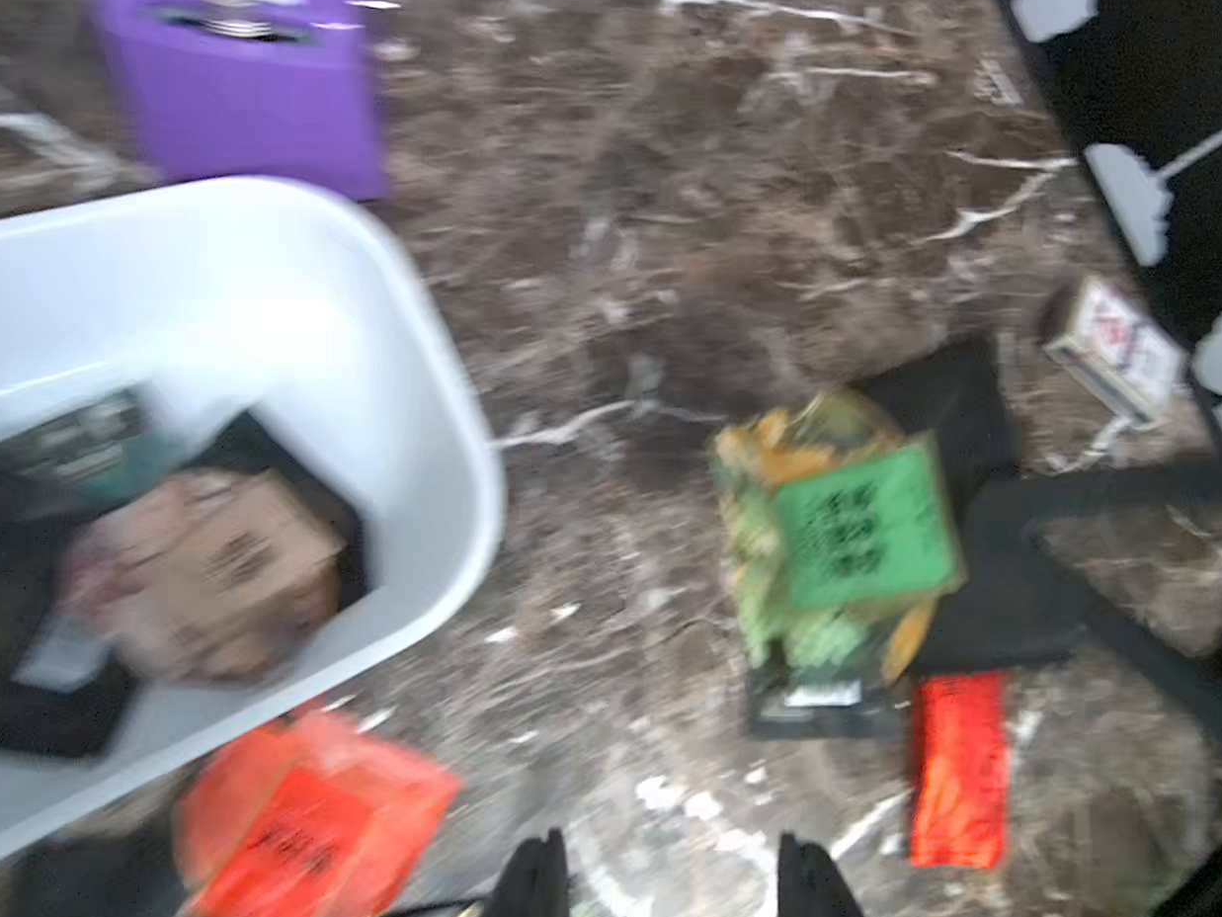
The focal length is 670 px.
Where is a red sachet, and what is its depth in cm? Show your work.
Location: (311, 845)
Edges: (199, 778), (401, 891)
Size in the image = √((401 − 199)² + (891 − 778)²) = 231 px
Real size ≈ 7.9 cm
Depth = focal length × real size ÷ size in the image = 670 × 7.9 ÷ 231 = 22.9 cm
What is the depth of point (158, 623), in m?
0.224
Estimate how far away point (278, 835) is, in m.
0.234
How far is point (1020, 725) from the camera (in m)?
0.362
